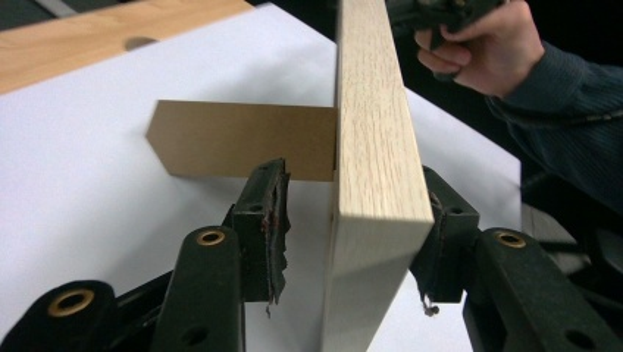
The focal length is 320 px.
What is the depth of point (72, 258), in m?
0.20
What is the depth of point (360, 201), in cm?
7.5
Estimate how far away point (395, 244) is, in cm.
7.9
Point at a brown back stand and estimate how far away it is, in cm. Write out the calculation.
Pixel: (237, 140)
Opposite edges: (239, 177), (242, 104)
Span in the image = √((242 − 239)² + (177 − 104)²) = 73 px
Actual span ≈ 5.6 cm
Depth = focal length × actual span ÷ span in the image = 320 × 5.6 ÷ 73 = 24.5 cm
